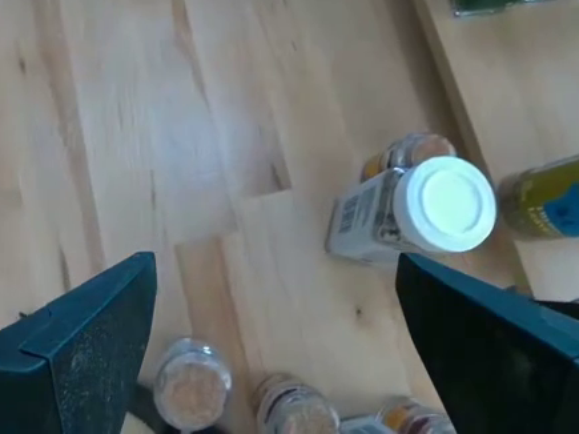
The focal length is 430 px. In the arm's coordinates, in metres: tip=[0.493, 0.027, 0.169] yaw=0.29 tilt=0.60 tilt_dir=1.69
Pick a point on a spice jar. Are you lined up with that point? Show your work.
Spice jar: at (193, 382)
Going straight down, the gripper lands at: (222, 285)
Offset right in the image ≈ -0.018 m
Offset up in the image ≈ -0.048 m
Image right, in the arm's axes = (cos(yaw), sin(yaw)) = (cos(0.29), sin(0.29)) = (0.958, 0.286)
Image up, in the arm's axes = (-sin(yaw), cos(yaw)) = (-0.286, 0.958)
Move = offset right × image right + offset up × image up = -0.018 × (0.958, 0.286) + (-0.048) × (-0.286, 0.958) = (-0.004, -0.051) m
New position = tip + move = (0.493, 0.027) + (-0.004, -0.051) = (0.489, -0.024) m
Length of the move = √((-0.004)² + (-0.051)²) = 0.051 m
Lined up (within 0.02 m)? 0.051 ≥ 0.02, so no
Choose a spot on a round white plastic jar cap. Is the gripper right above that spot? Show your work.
Round white plastic jar cap: at (445, 201)
Going straight down, the gripper lands at: (222, 285)
Offset right in the image ≈ 0.091 m
Offset up in the image ≈ 0.035 m
Image right, in the arm's axes = (cos(yaw), sin(yaw)) = (cos(0.29), sin(0.29)) = (0.958, 0.286)
Image up, in the arm's axes = (-sin(yaw), cos(yaw)) = (-0.286, 0.958)
Move = offset right × image right + offset up × image up = 0.091 × (0.958, 0.286) + 0.035 × (-0.286, 0.958) = (0.077, 0.060) m
New position = tip + move = (0.493, 0.027) + (0.077, 0.060) = (0.570, 0.087) m
Length of the move = √(0.077² + 0.060²) = 0.098 m
Lined up (within 0.02 m)? 0.098 ≥ 0.02, so no
